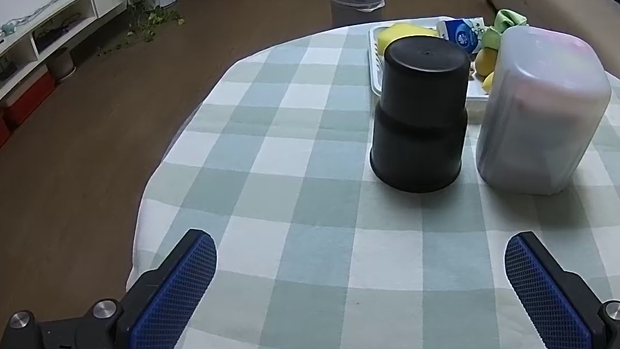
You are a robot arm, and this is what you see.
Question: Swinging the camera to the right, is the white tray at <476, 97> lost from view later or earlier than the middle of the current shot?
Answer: Later.

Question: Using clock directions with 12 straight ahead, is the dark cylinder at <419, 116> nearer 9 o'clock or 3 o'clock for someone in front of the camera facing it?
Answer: 9 o'clock.

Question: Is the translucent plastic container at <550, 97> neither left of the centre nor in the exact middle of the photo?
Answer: Yes.

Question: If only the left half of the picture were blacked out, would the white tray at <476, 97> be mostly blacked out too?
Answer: No.

